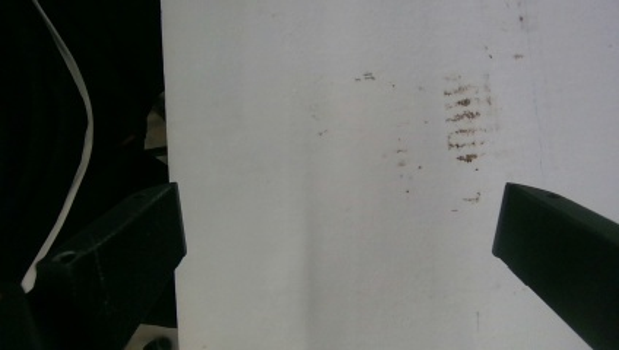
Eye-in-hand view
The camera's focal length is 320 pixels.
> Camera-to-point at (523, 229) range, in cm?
8.4
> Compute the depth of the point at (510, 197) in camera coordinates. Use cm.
8.8
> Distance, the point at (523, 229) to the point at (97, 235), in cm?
10.3
